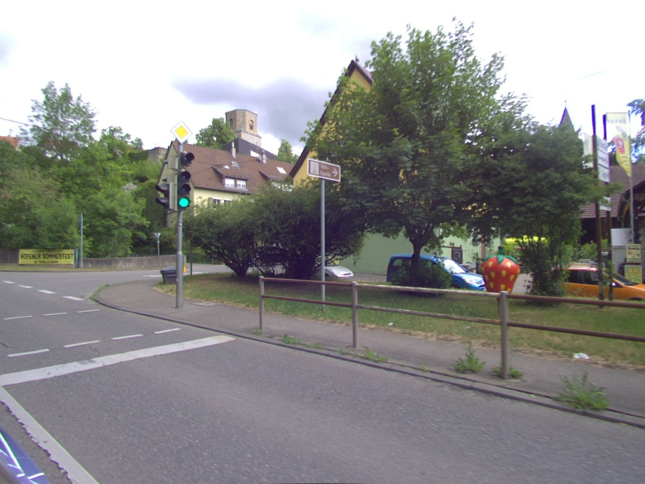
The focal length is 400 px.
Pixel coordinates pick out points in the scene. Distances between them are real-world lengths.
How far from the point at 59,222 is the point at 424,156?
90.0 ft

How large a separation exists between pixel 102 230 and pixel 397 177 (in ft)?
94.0

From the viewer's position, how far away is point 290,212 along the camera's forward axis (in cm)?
1282

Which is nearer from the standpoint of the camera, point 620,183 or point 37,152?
point 620,183

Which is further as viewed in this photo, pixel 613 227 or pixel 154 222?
pixel 154 222

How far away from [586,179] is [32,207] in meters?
33.2

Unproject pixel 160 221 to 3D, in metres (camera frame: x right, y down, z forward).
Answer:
(-18.57, -2.29, 45.93)

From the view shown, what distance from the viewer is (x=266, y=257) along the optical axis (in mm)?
17182

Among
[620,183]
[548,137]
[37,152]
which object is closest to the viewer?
[620,183]

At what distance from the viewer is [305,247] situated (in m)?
14.9

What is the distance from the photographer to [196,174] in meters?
46.0

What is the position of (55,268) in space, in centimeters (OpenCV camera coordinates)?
(-1861, 180, 2803)

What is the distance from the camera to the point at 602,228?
8.85 meters

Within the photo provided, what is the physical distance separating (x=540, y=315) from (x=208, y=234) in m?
12.6

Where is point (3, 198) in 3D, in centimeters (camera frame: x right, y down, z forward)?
(-2654, -350, 3336)

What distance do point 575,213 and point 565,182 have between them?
886mm

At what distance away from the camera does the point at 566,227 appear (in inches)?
354

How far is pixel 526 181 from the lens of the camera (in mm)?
8773

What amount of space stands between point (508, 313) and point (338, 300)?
167 inches

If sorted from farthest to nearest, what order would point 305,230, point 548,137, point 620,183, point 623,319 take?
1. point 305,230
2. point 548,137
3. point 620,183
4. point 623,319

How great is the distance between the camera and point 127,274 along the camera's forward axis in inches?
1090

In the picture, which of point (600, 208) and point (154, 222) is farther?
point (154, 222)

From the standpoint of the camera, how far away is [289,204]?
42.4 ft
